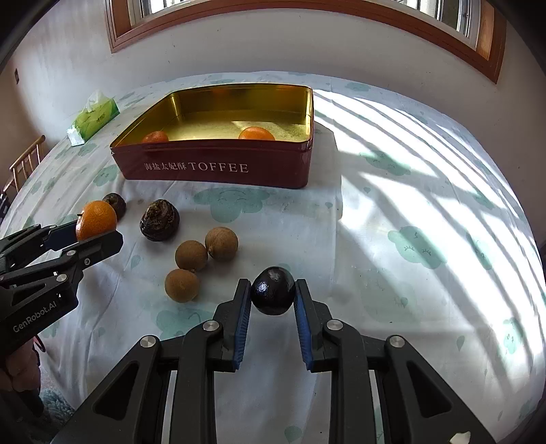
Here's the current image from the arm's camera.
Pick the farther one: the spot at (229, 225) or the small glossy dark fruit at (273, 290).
The spot at (229, 225), by depth.

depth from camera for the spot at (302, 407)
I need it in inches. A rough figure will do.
Depth: 4 inches.

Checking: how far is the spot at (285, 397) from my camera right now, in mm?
I'd say 101 millimetres.

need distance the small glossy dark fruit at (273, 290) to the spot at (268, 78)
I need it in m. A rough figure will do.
Around 0.52 metres, point to point.

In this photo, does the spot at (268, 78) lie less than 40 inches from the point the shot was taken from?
Yep.

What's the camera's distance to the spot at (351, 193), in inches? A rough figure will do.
It's roughly 8 inches from the lens.

